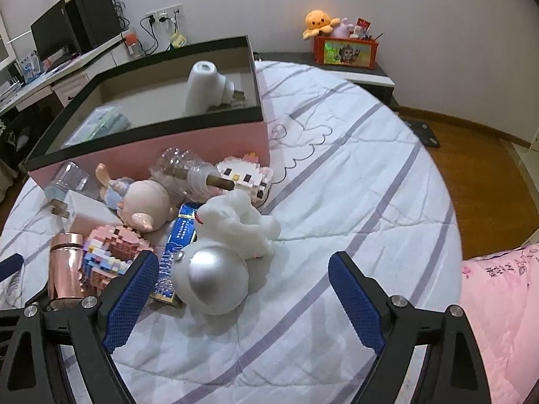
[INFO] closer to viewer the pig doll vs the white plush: the white plush
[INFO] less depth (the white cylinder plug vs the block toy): the block toy
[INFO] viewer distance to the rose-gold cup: 12.2 centimeters
